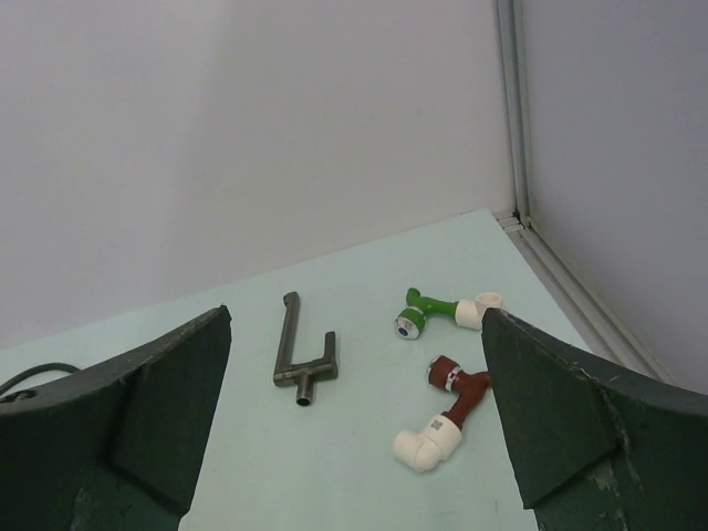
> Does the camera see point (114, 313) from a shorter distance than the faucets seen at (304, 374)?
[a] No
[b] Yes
[a] No
